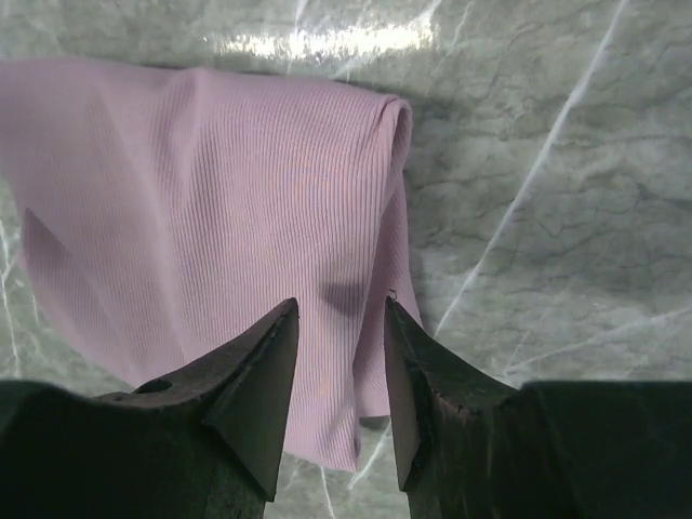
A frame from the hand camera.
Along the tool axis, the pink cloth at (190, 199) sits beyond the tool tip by four centimetres.
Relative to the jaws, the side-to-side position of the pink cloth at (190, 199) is six centimetres to the left.
